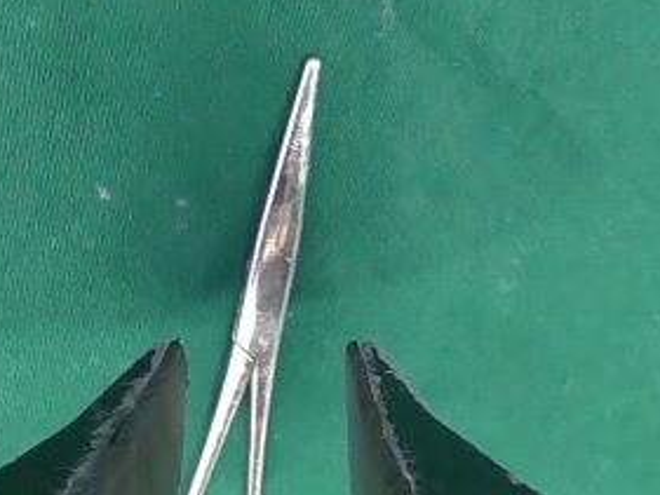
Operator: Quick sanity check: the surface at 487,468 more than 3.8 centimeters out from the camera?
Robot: yes
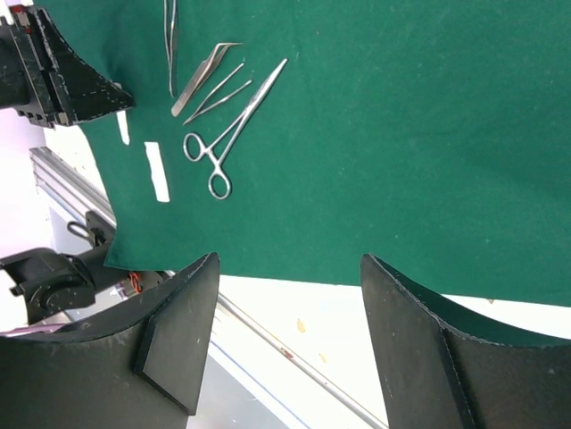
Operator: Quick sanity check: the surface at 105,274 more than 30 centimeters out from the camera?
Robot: yes
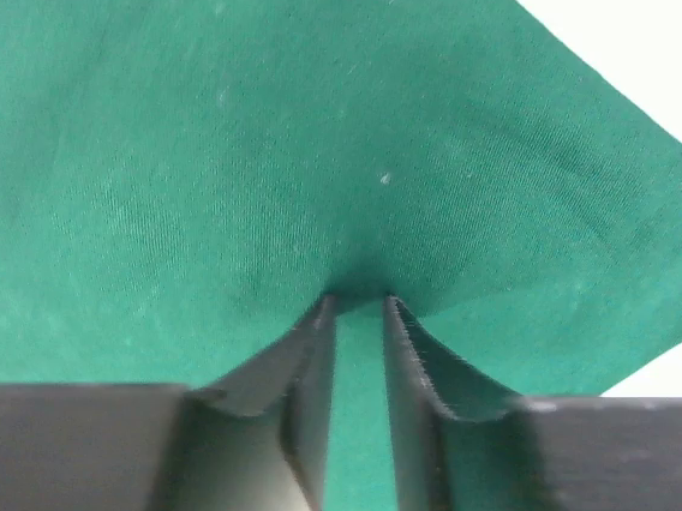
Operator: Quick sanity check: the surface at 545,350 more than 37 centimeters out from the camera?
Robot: no
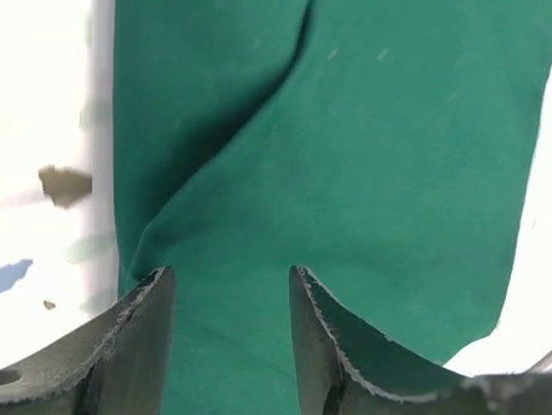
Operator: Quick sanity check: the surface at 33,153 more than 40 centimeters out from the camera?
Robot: no
